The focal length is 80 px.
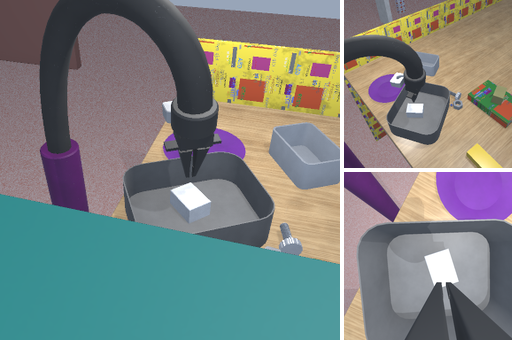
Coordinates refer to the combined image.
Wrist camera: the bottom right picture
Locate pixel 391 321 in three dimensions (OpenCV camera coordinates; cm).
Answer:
(-7.6, 14.1, 18.0)

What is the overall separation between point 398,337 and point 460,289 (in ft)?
0.52

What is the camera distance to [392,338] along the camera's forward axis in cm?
15.5

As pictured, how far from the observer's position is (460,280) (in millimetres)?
187

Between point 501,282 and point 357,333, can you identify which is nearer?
point 501,282

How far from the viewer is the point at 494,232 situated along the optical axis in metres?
0.14

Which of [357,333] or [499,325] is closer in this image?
[499,325]

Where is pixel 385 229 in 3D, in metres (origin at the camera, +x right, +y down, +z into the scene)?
(-0.067, -0.044, 0.139)

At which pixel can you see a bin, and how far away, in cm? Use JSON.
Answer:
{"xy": [410, 282], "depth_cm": 19.5}

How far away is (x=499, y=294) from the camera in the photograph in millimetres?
154

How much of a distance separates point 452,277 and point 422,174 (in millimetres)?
237

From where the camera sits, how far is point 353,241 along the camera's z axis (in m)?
1.01

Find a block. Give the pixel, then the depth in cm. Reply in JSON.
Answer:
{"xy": [441, 267], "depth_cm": 15.2}

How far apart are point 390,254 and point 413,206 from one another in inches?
4.80

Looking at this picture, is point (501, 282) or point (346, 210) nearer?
point (501, 282)

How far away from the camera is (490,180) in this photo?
167 millimetres

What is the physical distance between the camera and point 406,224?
120 mm

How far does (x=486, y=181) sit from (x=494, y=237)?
0.13 meters

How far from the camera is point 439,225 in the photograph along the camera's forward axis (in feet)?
0.42

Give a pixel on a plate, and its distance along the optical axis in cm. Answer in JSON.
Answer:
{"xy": [480, 193], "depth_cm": 17.1}
